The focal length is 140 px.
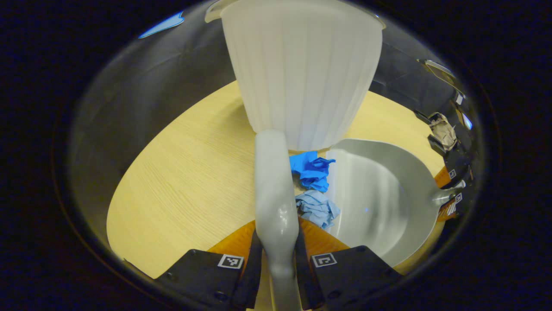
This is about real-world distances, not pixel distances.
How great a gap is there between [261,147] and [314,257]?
0.121 meters

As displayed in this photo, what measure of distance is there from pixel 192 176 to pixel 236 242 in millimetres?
131

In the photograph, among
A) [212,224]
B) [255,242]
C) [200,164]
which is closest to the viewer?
[255,242]

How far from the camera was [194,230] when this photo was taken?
0.408 ft

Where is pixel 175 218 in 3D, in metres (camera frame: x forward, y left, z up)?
(0.130, 0.132, -0.091)

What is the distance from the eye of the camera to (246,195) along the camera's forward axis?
15.9 centimetres

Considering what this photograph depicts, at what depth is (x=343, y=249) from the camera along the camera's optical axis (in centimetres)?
6.8

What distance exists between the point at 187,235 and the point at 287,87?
8.75 inches

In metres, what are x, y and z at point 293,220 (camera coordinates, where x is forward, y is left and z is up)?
(0.103, -0.015, -0.058)

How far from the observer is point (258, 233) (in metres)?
0.101

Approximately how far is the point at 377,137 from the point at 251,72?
26.4 centimetres

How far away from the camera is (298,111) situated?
0.143m

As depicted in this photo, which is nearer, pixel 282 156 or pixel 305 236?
pixel 305 236

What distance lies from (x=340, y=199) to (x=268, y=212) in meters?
0.115

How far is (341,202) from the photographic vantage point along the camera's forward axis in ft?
0.539

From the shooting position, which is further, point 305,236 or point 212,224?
point 212,224

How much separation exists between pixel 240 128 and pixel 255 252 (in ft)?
0.693

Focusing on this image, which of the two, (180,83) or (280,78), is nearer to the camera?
(280,78)

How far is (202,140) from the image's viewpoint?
0.214m

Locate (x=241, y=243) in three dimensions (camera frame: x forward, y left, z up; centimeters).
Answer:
(8.5, 2.6, -7.6)

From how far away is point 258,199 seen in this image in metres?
0.113

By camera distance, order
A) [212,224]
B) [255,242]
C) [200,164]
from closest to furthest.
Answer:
[255,242], [212,224], [200,164]

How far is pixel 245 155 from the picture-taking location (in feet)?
0.643
